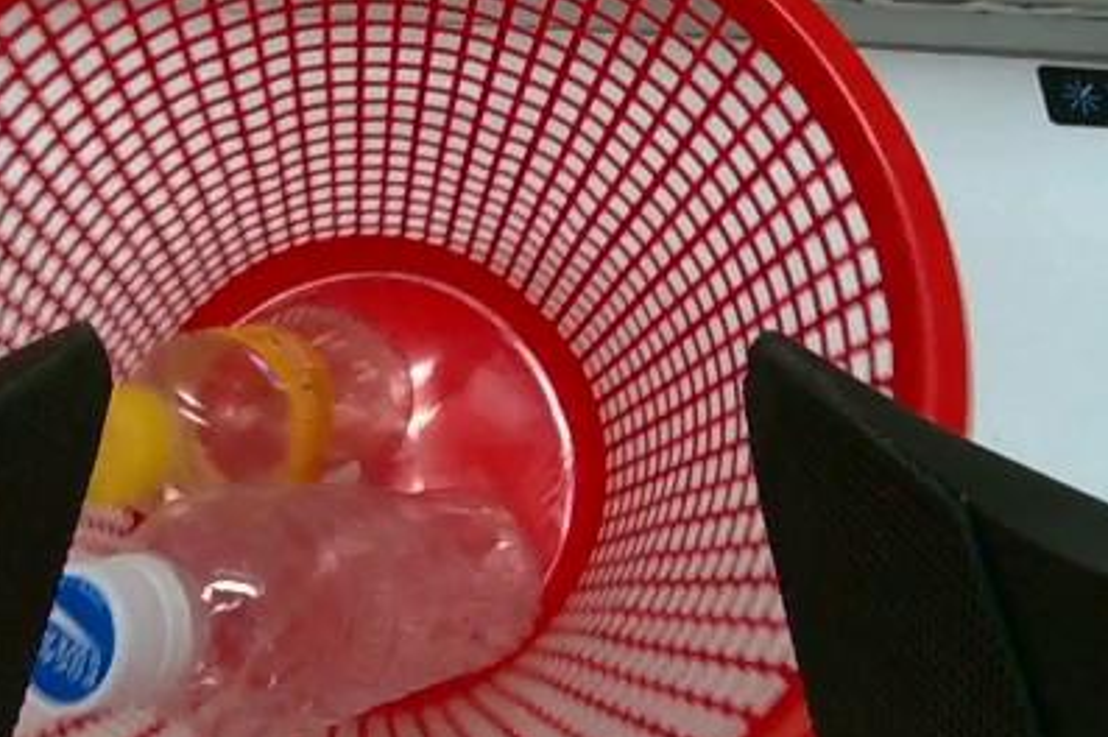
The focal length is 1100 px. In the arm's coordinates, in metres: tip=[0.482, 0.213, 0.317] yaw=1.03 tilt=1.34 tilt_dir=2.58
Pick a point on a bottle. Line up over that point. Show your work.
Bottle: at (341, 635)
Where the gripper would land: (403, 562)
Error right in the picture ≈ -0.016 m
Error up in the picture ≈ -0.022 m
Picture right, in the arm's axes = (cos(yaw), sin(yaw)) = (cos(1.03), sin(1.03)) = (0.515, 0.857)
Picture up, in the arm's axes = (-sin(yaw), cos(yaw)) = (-0.857, 0.515)
Move = error right * picture right + error up * picture up = -0.016 * (0.515, 0.857) + (-0.022) * (-0.857, 0.515) = (0.011, -0.025) m
New position = tip + move = (0.482, 0.213) + (0.011, -0.025) = (0.493, 0.188) m
Distance to move = sqrt(0.011^2 + (-0.025)^2) = 0.027 m
Lined up before moving (within 0.02 m)? 0.027 >= 0.02, so no
